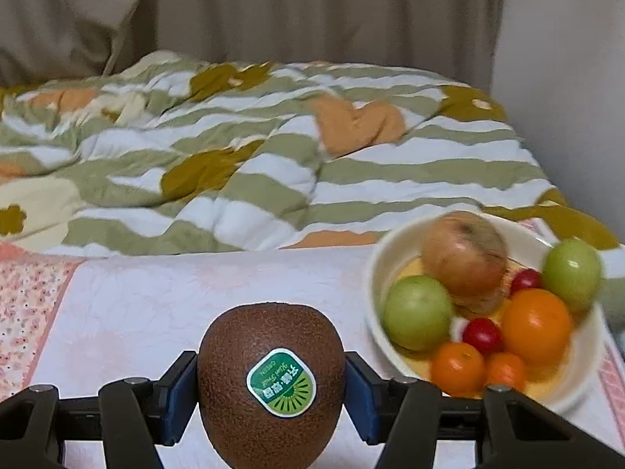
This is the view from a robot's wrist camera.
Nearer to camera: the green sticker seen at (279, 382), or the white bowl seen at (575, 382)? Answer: Comparing the green sticker seen at (279, 382) and the white bowl seen at (575, 382), the smaller distance from the camera belongs to the green sticker.
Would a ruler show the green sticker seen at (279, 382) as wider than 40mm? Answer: no
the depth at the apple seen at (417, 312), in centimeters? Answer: The distance between the lens and the apple seen at (417, 312) is 27.0cm.
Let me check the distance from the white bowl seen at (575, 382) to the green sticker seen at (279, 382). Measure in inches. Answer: Straight-line distance, the white bowl seen at (575, 382) to the green sticker seen at (279, 382): 9.9in.
